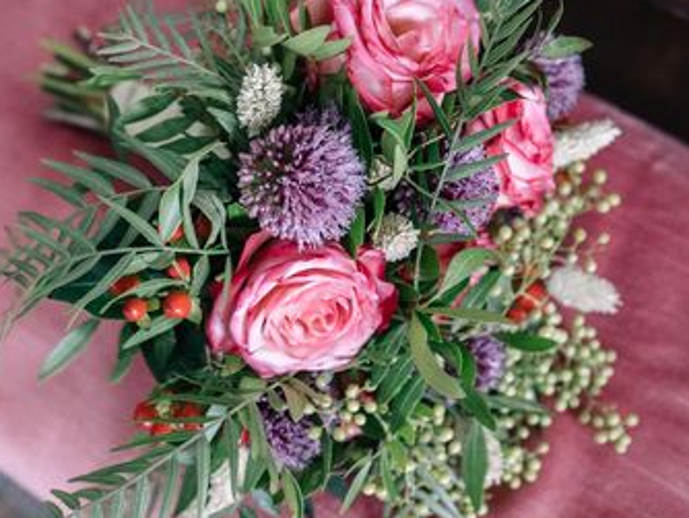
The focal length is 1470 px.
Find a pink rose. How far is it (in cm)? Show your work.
Pixel: (300, 306)
Edge pixels: (207, 322), (395, 292)
Apparent size = sqrt((395 - 207)^2 + (322 - 292)^2) = 190 px
Physical size ≈ 7.8 cm
Depth = focal length * physical size / apparent size = 1470 * 7.8 / 190 = 60.3 cm
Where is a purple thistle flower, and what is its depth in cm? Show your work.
Pixel: (304, 178)
Edge pixels: (279, 238), (333, 110)
Apparent size = sqrt((333 - 279)^2 + (238 - 110)^2) = 139 px
Physical size ≈ 5.7 cm
Depth = focal length * physical size / apparent size = 1470 * 5.7 / 139 = 60.3 cm
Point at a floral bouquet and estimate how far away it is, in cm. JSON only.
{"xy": [329, 244], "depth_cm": 62.5}
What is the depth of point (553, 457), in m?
0.759
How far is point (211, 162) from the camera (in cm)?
65.8
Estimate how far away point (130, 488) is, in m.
0.647
